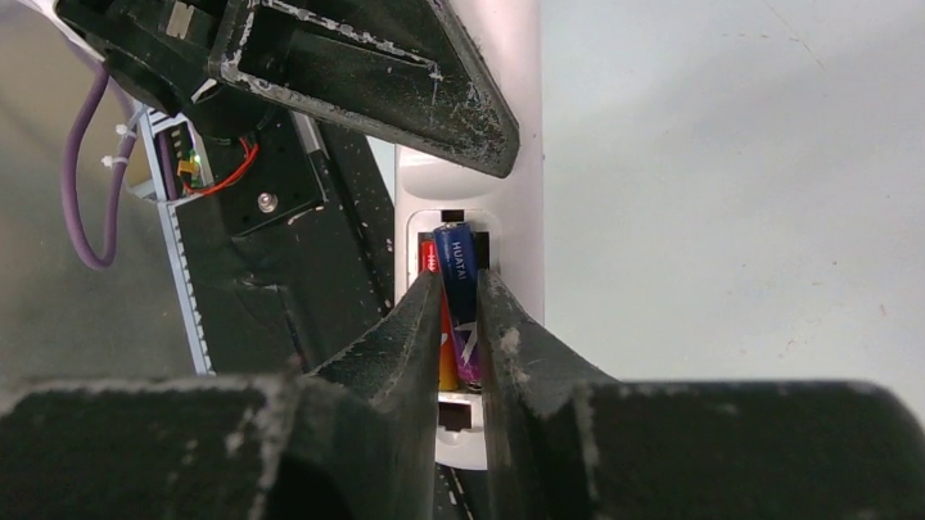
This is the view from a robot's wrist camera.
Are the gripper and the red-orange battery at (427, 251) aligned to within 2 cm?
yes
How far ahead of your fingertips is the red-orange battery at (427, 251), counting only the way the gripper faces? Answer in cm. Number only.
1.0
